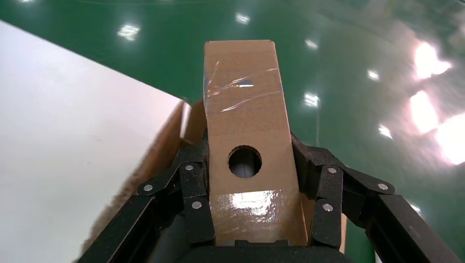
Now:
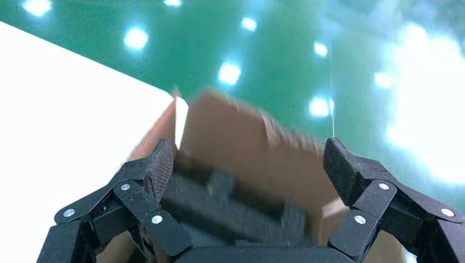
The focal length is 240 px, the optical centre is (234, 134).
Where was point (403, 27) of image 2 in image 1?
[391, 24]
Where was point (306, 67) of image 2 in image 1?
[296, 61]
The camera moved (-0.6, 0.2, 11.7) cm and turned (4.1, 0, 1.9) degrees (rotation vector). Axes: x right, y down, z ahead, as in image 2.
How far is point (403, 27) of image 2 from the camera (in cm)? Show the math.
Match in image 1: (391, 24)
Lens distortion: small
Without the rotation = (391, 24) rotated by (-4.1, 0, -1.9) degrees = (383, 39)
Parallax in x = 383 - 403 = -20 px
Pixels from centre = 383 - 234 = 149 px
Depth = (focal length * move right - pixels from centre * move ahead) / parallax = (240 * (-0.6) - 149 * 11.7) / (-20) = (-144 - 1743.3) / (-20) = -1887.3 / (-20) = 94.4 cm
